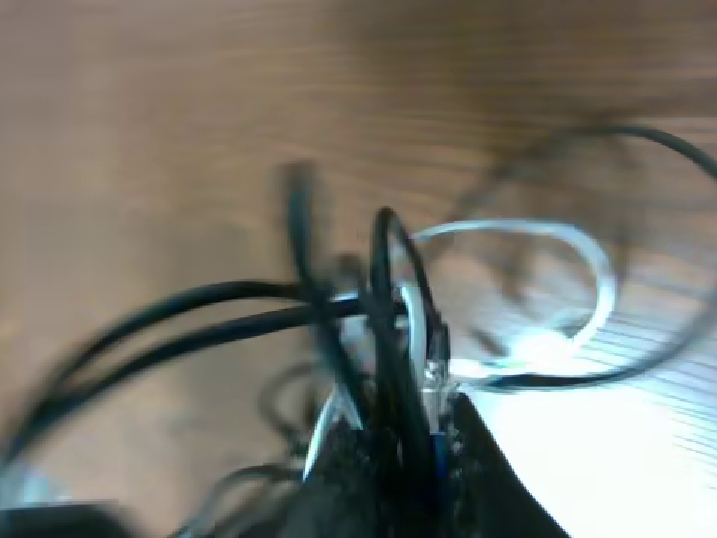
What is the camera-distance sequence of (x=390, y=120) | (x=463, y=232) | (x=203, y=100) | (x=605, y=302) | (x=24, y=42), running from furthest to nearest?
(x=24, y=42)
(x=203, y=100)
(x=390, y=120)
(x=463, y=232)
(x=605, y=302)

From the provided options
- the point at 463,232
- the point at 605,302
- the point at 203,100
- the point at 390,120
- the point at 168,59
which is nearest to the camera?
the point at 605,302

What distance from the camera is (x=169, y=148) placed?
44.6cm

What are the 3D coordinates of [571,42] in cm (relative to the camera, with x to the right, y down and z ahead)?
(9.9, -10.5, 21.5)

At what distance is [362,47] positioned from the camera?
294 millimetres

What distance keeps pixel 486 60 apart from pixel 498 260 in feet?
0.34

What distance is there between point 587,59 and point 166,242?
390mm

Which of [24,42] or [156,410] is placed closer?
[156,410]

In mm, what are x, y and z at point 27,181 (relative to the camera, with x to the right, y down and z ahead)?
(-437, -116, 680)

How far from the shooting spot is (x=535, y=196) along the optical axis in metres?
0.24

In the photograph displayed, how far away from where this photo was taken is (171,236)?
0.46 metres

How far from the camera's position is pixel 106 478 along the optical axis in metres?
0.64

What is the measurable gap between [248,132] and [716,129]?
300 mm

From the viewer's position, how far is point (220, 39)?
38.1cm

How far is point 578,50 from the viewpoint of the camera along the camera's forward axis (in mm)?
214

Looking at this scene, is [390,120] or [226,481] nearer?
[390,120]

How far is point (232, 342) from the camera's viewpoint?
42.1 centimetres

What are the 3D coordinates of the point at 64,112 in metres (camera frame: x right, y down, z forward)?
(-0.333, -0.178, 0.580)

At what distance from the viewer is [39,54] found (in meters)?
0.60

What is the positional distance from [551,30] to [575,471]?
0.718 feet

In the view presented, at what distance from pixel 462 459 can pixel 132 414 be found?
58.2 centimetres

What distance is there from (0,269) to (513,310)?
84.2 cm

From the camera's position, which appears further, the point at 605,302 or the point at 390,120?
the point at 390,120
